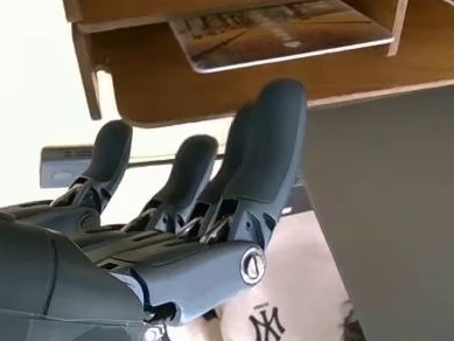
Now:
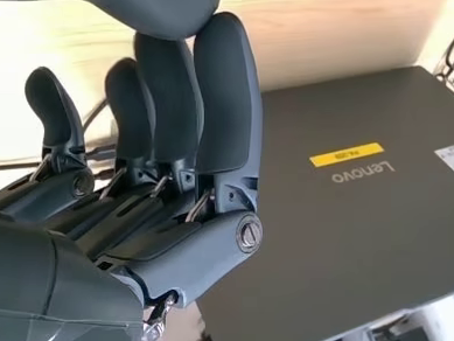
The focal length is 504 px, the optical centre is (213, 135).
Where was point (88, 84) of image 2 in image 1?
hidden
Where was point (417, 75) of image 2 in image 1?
out of view
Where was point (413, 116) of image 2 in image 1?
out of view
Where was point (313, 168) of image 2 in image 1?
out of view
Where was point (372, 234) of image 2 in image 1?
out of view
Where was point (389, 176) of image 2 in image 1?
out of view
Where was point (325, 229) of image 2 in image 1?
out of view
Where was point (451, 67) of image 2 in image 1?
out of view
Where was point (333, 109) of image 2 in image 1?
out of view
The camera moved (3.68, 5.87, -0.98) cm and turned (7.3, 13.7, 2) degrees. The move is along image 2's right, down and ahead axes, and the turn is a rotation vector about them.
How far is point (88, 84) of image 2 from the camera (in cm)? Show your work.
Same point in image 1: hidden, so can't triangulate
Estimated depth ≈ 43.0 cm
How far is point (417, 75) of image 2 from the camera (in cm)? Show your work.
Same point in image 1: out of view, so can't triangulate
Estimated depth ≈ 58.3 cm
